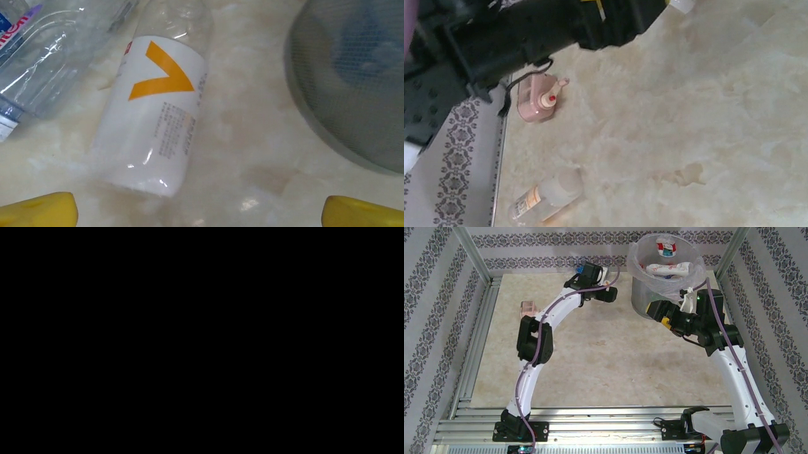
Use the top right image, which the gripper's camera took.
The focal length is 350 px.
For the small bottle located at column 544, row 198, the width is 6.0 centimetres.
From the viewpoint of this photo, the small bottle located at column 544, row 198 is 54.7 centimetres away.
